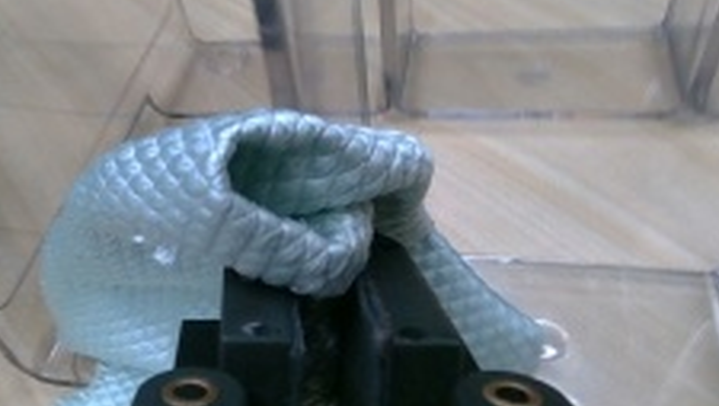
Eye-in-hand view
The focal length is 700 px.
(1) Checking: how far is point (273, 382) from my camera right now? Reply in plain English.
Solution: It's roughly 2.8 inches from the lens.
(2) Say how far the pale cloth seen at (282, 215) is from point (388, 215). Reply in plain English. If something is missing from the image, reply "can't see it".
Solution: Approximately 0.7 inches.
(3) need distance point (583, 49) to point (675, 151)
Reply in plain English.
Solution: Estimated: 2.0 inches.
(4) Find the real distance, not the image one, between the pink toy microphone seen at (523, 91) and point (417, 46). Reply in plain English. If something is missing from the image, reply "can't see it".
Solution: can't see it
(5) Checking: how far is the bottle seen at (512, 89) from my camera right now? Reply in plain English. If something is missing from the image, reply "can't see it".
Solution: can't see it
